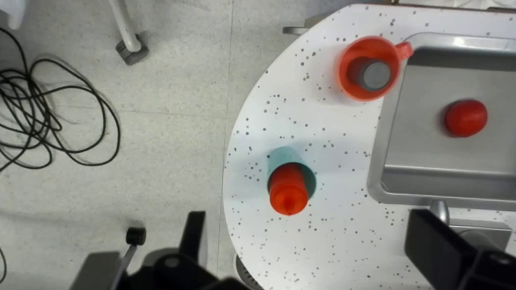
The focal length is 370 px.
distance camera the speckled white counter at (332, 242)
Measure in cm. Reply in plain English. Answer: The speckled white counter at (332, 242) has a depth from the camera of 45.6 cm.
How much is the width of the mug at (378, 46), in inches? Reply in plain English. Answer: The width of the mug at (378, 46) is 2.2 in.
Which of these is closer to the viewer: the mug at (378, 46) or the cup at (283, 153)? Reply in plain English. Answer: Comparing how far the mug at (378, 46) and the cup at (283, 153) are from the camera, the nearer is the mug.
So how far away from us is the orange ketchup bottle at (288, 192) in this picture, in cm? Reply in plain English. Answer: In this image, the depth of the orange ketchup bottle at (288, 192) is roughly 30.9 cm.
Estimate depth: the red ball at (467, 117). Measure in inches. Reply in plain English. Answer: Seen from the camera, the red ball at (467, 117) lies at a depth of 17.1 in.
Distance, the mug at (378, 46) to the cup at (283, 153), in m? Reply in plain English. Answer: The 3D distance between the mug at (378, 46) and the cup at (283, 153) comes to 0.134 m.
